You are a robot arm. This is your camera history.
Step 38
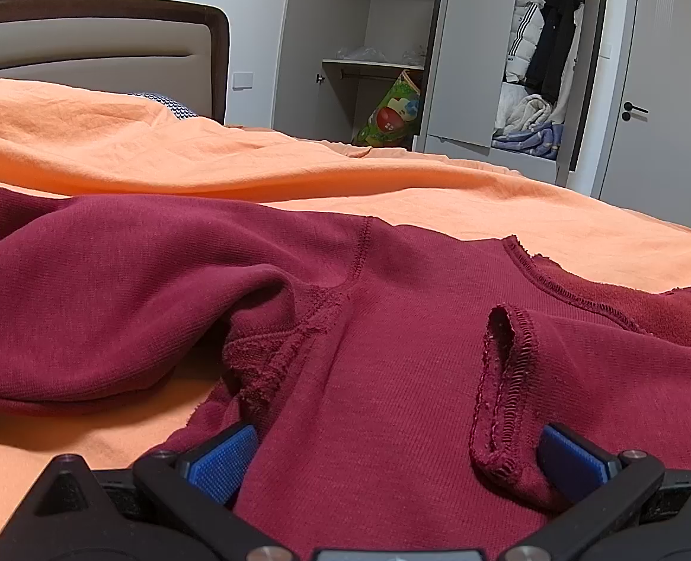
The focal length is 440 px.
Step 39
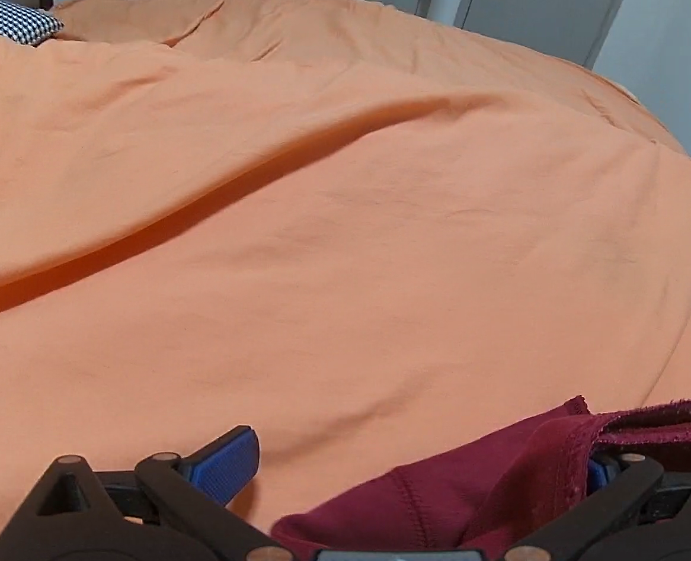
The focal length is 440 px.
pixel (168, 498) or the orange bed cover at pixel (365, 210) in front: Pixel (168, 498)
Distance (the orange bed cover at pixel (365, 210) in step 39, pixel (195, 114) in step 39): 0.15 meters
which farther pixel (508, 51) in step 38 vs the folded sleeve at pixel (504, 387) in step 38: Pixel (508, 51) in step 38
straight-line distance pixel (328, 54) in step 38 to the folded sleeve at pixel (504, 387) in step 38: 2.96 meters
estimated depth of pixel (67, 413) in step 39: 0.14 meters
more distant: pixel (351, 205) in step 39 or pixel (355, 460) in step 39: Pixel (351, 205) in step 39
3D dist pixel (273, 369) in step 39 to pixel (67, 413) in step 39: 0.09 meters
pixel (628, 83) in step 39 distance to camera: 2.13 meters
